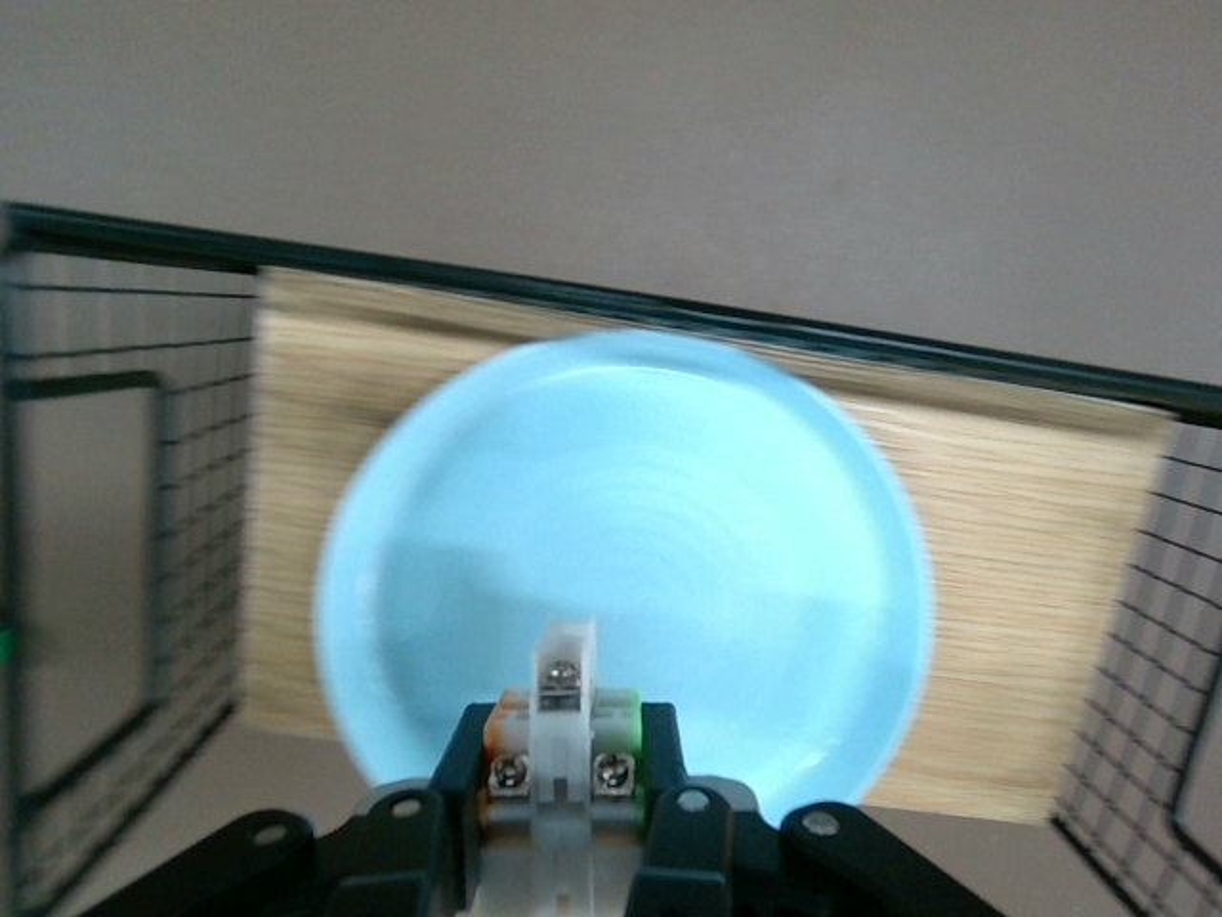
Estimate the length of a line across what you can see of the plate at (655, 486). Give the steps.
Real span ≈ 18.4 cm
Edges: (326, 538), (932, 599)
Span in the image = √((932 - 326)² + (599 - 538)²) = 609 px
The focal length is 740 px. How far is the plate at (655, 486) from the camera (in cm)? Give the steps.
Depth = focal length · real span / span in the image = 740 · 18.4 / 609 = 22.4 cm
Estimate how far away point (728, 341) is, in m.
0.226
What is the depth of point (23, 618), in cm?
41.1
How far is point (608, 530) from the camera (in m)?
0.238
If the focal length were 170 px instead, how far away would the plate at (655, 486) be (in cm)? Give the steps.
Depth = focal length · real span / span in the image = 170 · 18.4 / 609 = 5.1 cm
